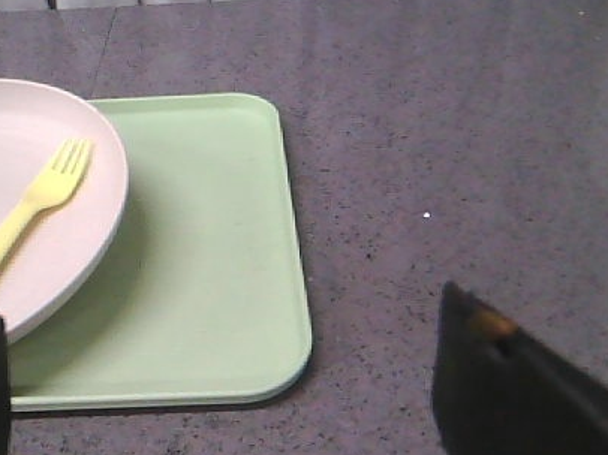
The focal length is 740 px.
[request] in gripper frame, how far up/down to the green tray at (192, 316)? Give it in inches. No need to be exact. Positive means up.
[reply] -6
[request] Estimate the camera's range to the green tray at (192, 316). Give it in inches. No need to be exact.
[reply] 15
